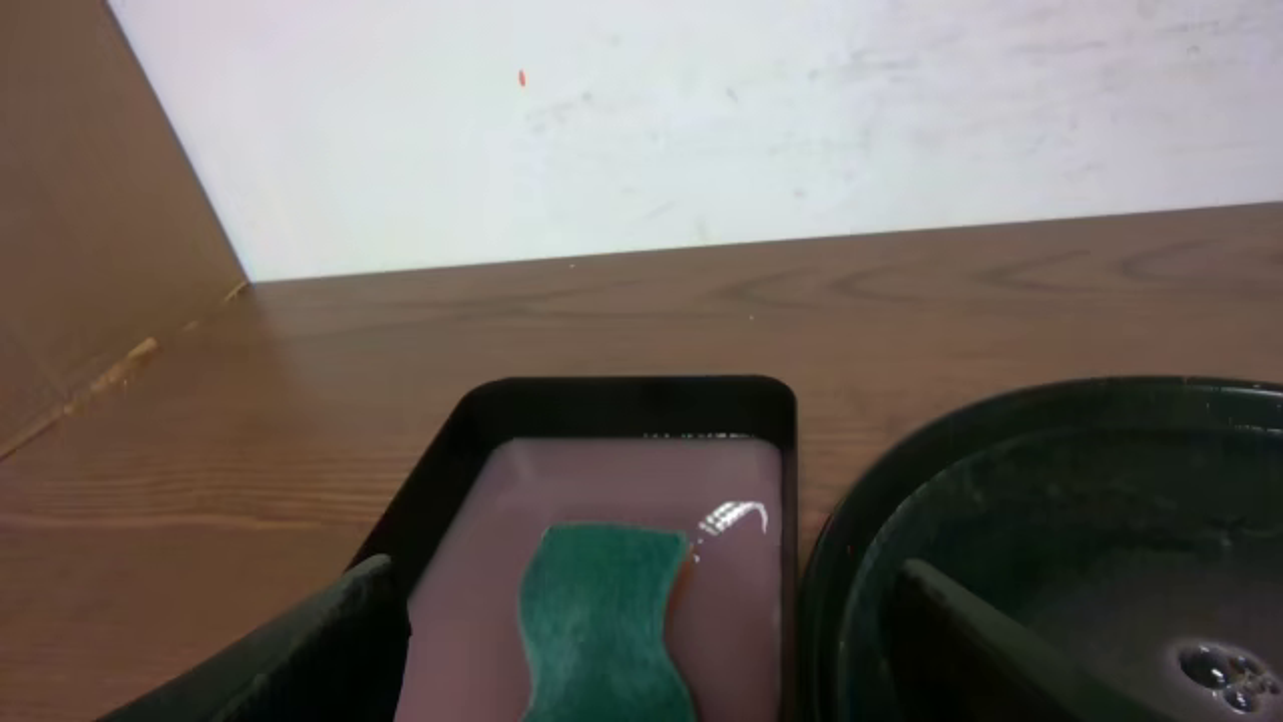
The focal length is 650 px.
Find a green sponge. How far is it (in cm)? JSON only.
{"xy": [604, 570], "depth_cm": 26.9}
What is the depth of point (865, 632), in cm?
25.9
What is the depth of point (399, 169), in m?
0.603
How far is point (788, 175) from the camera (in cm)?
56.2
